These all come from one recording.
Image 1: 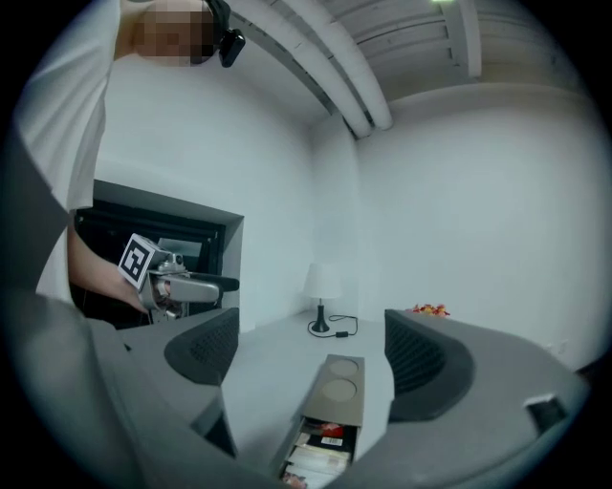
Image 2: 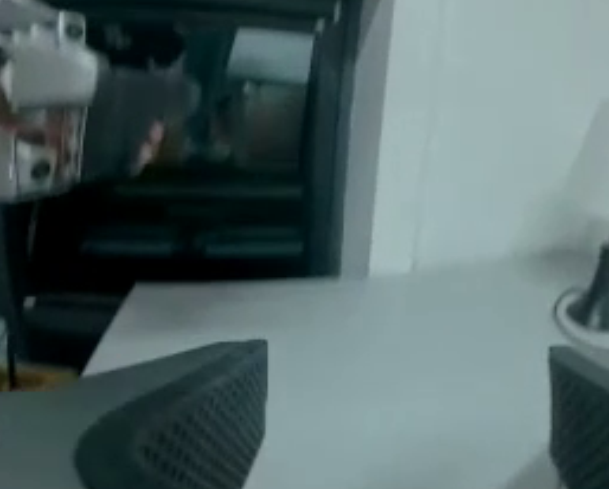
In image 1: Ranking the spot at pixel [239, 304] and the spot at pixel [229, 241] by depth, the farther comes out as the spot at pixel [229, 241].
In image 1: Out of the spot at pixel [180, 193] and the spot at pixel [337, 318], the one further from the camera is the spot at pixel [337, 318].
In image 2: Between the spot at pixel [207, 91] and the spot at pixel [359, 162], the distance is 16.9 in.
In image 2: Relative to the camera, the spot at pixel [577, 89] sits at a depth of 23.3 in.
